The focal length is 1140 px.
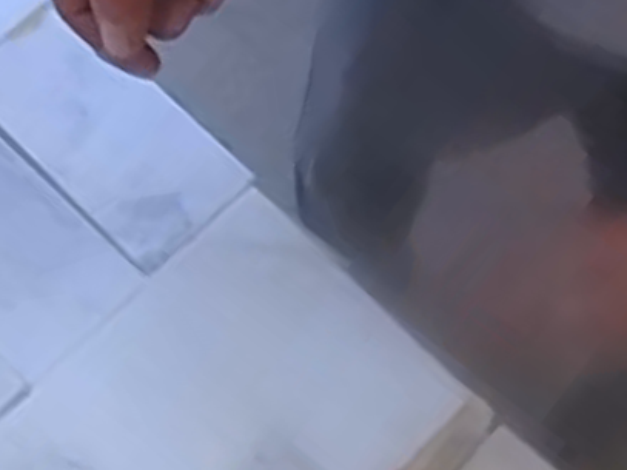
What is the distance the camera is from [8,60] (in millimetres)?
599

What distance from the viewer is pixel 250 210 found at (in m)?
0.569

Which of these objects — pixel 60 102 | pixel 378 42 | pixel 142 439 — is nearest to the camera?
pixel 142 439

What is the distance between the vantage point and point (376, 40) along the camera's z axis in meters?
0.655

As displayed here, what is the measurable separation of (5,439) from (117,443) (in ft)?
0.171

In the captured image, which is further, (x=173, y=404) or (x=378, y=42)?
(x=378, y=42)

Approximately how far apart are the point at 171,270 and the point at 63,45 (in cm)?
13.8

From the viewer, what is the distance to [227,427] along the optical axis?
0.534 m

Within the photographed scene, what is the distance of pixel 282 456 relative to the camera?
1.736 ft

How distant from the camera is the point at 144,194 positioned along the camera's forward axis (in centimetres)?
57.2

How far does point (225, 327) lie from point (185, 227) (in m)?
0.055

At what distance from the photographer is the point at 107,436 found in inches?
20.91

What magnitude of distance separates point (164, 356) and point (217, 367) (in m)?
0.027

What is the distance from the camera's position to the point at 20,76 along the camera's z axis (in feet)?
1.948

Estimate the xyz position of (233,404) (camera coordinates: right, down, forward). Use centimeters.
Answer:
(-3.8, 8.0, 53.8)

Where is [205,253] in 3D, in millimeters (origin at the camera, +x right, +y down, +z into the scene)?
(-53, 9, 563)

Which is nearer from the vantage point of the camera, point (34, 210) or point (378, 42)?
point (34, 210)

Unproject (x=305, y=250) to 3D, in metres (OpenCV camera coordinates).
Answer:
(-0.004, 0.008, 0.561)

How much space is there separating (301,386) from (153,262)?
0.095 m

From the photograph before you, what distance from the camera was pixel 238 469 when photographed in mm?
527

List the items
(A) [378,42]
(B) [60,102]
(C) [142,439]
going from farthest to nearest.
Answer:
(A) [378,42] → (B) [60,102] → (C) [142,439]

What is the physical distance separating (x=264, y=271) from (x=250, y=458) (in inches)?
3.56

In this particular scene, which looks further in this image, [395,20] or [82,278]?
[395,20]
